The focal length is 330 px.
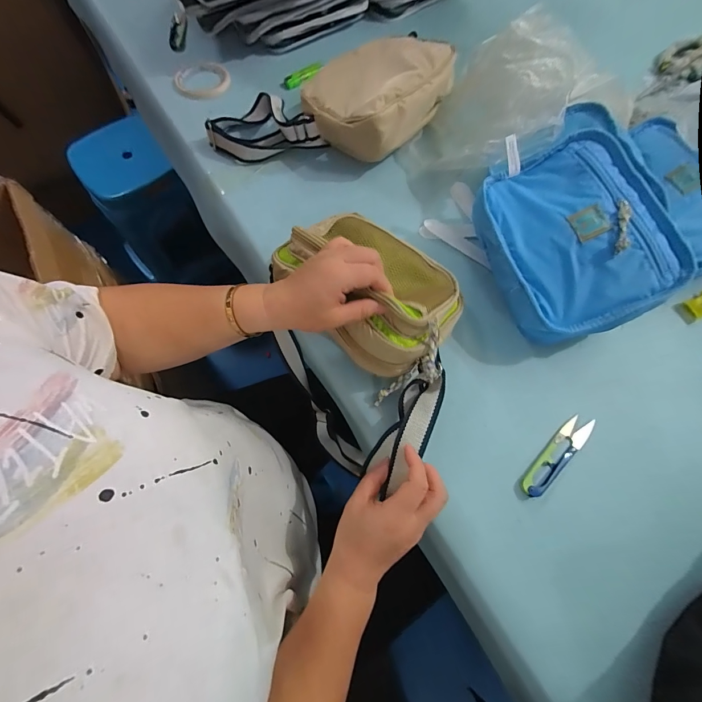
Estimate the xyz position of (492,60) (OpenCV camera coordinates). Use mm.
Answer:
(216, -443, 505)

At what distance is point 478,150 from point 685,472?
466 mm

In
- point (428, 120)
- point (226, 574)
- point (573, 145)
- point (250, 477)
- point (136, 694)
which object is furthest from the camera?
point (428, 120)

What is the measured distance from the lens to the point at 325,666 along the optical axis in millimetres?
289

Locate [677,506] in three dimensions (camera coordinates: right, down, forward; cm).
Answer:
(35.3, 16.8, 34.7)

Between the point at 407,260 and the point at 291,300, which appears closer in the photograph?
the point at 291,300

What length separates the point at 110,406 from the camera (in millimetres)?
210

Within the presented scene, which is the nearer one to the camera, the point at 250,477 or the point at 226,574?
the point at 226,574

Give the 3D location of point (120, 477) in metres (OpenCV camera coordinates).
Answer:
(-0.133, 0.073, 0.191)

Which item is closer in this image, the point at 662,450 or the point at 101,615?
the point at 101,615

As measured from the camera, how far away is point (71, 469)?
177mm

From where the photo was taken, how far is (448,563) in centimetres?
33.9

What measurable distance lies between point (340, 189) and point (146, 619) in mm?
541

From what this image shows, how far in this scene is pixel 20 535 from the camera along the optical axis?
15.3 centimetres

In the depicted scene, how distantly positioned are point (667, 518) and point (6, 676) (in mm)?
522

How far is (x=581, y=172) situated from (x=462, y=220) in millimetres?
151

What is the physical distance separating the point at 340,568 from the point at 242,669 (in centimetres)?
12.5

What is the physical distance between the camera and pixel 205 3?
530 mm

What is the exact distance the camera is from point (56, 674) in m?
0.143

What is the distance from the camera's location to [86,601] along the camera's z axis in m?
0.162

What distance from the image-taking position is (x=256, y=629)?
21.1 centimetres

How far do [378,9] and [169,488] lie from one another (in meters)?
0.909

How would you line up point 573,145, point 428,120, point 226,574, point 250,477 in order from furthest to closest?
point 428,120 → point 573,145 → point 250,477 → point 226,574
